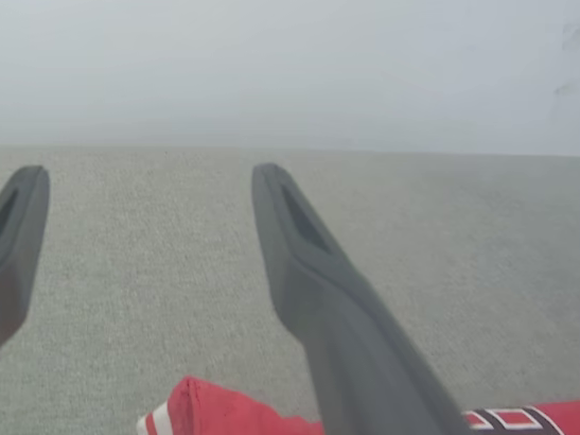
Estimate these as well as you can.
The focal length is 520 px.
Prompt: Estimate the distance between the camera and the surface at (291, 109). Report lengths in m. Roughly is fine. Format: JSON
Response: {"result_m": 0.73}

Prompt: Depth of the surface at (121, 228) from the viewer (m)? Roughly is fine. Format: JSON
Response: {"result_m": 0.37}

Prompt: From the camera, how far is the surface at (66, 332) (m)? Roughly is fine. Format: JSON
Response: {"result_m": 0.28}

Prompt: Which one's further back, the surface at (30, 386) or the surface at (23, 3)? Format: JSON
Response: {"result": "surface at (23, 3)"}

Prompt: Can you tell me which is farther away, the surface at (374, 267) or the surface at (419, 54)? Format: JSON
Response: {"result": "surface at (419, 54)"}

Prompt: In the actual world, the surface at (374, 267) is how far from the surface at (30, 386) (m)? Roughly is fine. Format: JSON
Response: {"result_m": 0.24}

